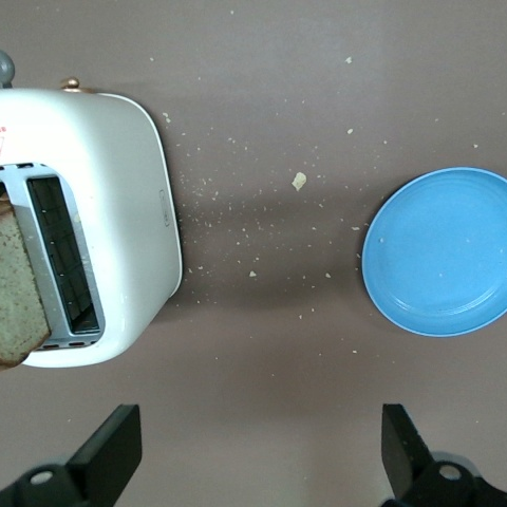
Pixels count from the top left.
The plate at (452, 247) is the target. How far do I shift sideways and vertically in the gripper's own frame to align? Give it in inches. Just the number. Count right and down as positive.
+7.8, -1.9
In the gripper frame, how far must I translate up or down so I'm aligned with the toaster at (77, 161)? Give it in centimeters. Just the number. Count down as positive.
-12.0
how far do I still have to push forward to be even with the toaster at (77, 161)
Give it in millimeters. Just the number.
137
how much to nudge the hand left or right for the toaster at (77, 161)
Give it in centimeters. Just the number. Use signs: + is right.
-14.1
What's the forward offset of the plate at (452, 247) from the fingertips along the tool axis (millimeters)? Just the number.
312
